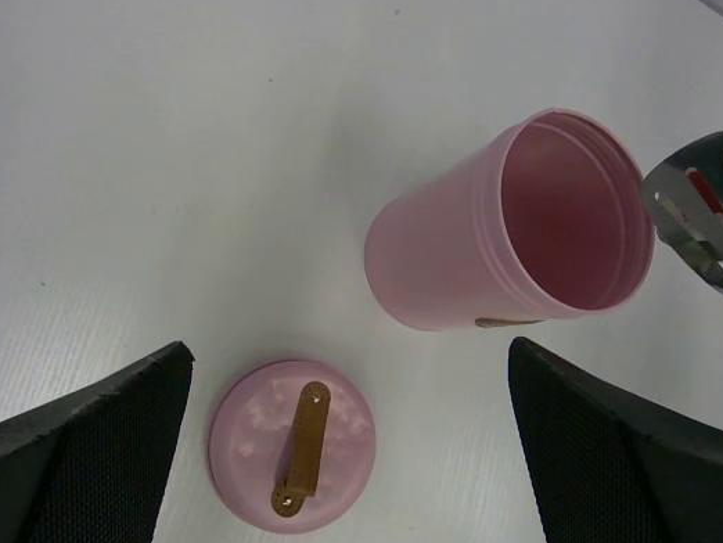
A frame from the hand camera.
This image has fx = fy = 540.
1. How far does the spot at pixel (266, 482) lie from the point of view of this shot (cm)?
approximately 32.3 centimetres
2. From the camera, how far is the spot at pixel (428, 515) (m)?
approximately 0.385 metres
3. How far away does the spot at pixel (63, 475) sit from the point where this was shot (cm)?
approximately 8.2 centimetres
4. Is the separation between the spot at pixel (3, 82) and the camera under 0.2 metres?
no
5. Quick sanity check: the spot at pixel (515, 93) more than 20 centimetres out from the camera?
yes
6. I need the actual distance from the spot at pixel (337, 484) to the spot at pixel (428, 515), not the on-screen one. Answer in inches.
approximately 3.4 inches
